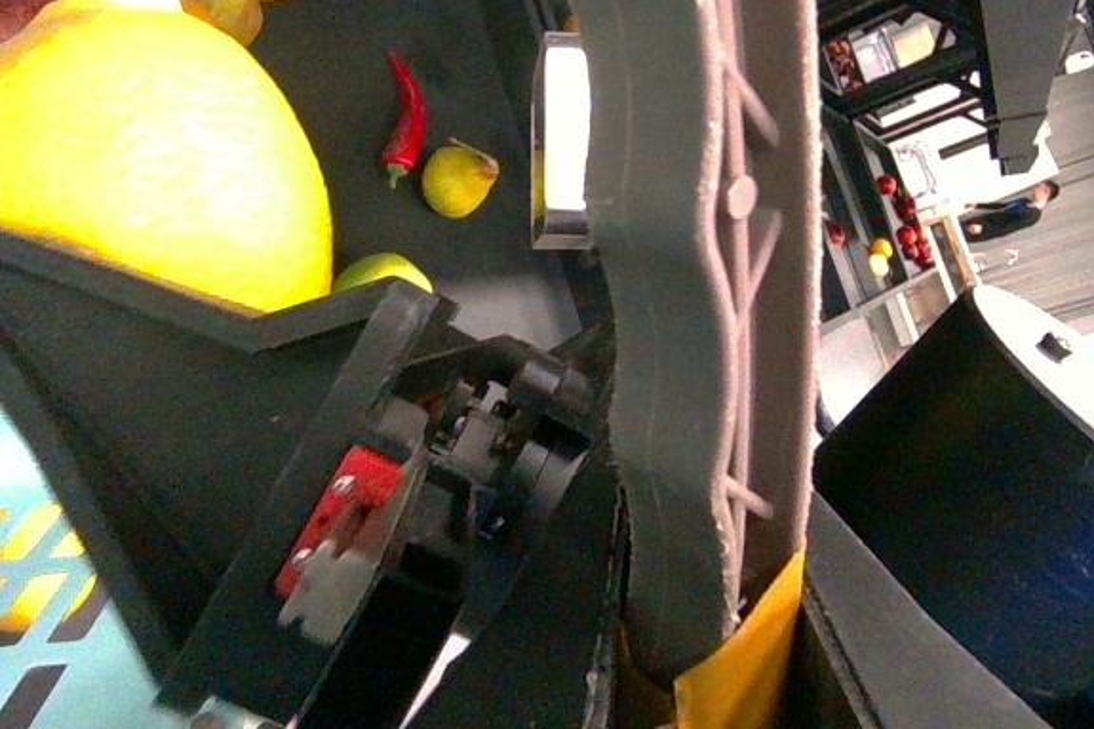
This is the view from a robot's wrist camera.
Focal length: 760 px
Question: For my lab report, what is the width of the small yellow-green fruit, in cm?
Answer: 6.6

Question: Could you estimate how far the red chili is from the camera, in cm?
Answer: 74.9

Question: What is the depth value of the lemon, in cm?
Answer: 11.9

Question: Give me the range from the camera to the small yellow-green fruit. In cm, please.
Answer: 73.5

